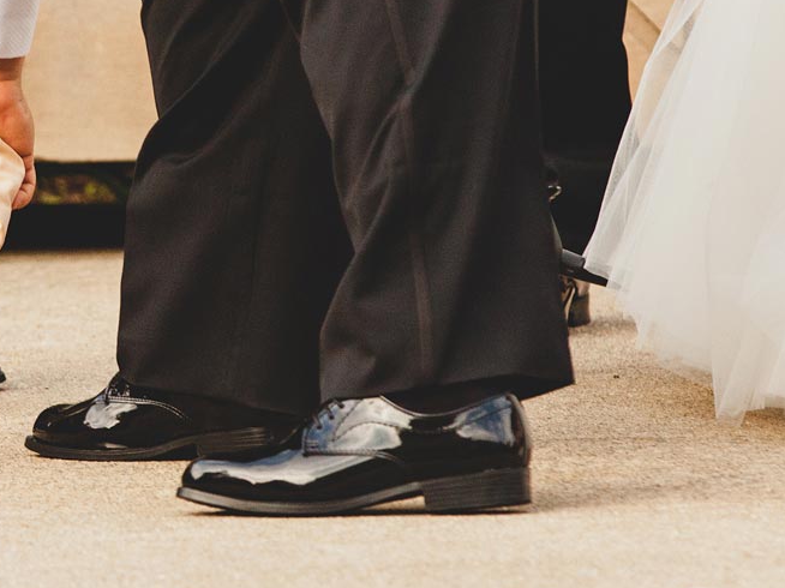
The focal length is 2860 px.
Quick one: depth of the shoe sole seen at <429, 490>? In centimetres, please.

228.0 cm from the camera.

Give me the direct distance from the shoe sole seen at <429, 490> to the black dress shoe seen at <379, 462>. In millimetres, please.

About 48 mm, straight-line.

